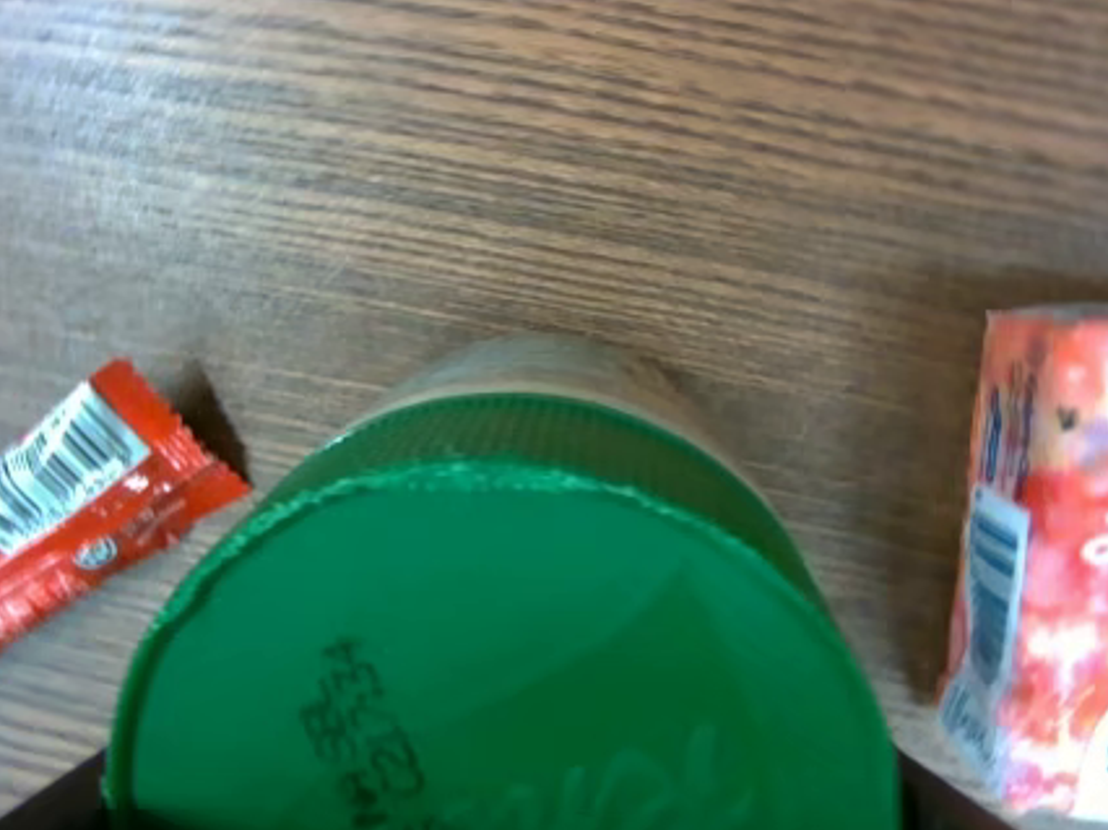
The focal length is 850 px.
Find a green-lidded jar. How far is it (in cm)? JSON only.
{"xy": [498, 701], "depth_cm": 6.4}
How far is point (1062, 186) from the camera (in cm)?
12.8
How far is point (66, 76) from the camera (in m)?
0.14
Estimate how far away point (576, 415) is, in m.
0.08
